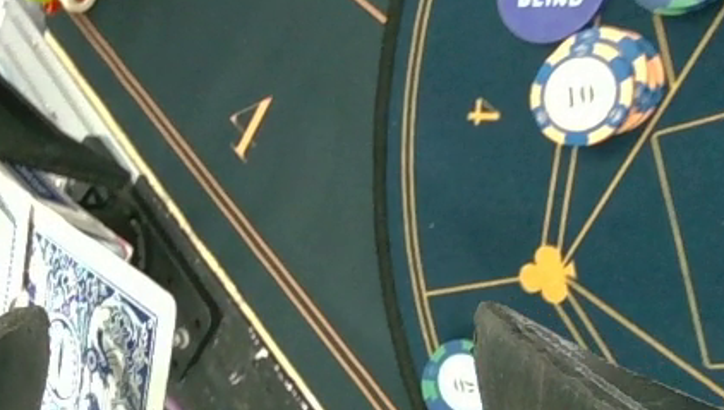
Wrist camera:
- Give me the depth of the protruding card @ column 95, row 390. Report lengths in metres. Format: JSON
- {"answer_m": 0.151}
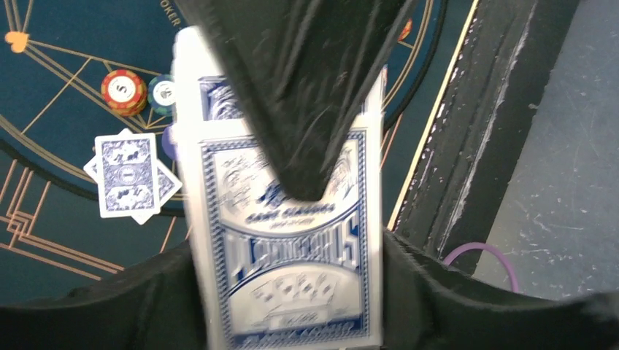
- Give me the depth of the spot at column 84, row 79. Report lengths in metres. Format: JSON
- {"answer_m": 0.334}
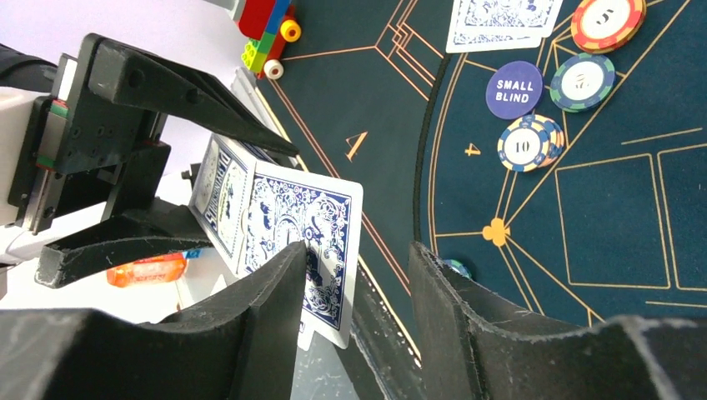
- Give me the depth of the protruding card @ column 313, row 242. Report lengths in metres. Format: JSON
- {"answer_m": 0.147}
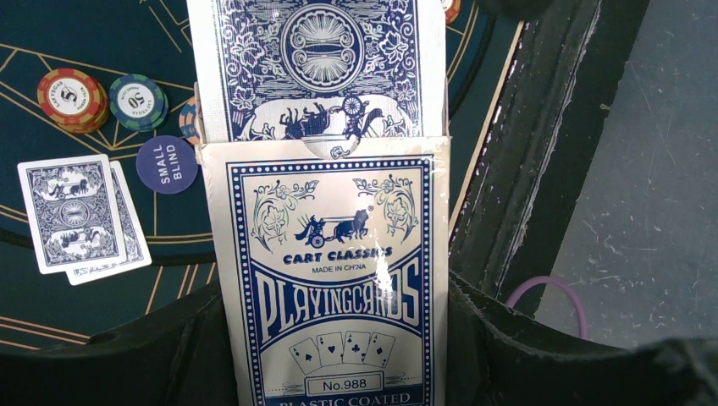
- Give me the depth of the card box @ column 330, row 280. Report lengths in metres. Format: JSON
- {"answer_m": 0.099}
